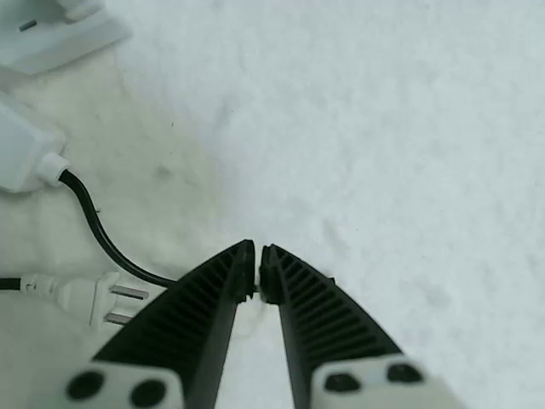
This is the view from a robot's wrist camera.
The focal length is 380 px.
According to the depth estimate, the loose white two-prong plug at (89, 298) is 0.155 m from the camera.
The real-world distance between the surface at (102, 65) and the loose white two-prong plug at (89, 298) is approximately 0.092 m.
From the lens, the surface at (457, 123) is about 0.153 m away.
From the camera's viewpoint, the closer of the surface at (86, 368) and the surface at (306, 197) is the surface at (86, 368).
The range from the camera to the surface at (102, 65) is 0.150 m.
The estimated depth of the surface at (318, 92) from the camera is 0.152 m.
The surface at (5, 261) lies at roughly 0.162 m from the camera.
